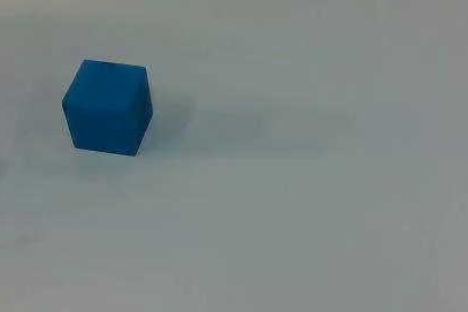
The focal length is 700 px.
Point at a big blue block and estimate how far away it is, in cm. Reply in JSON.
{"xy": [108, 111], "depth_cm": 49.9}
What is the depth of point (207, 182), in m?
0.514
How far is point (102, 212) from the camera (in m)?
0.501
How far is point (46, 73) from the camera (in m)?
0.603
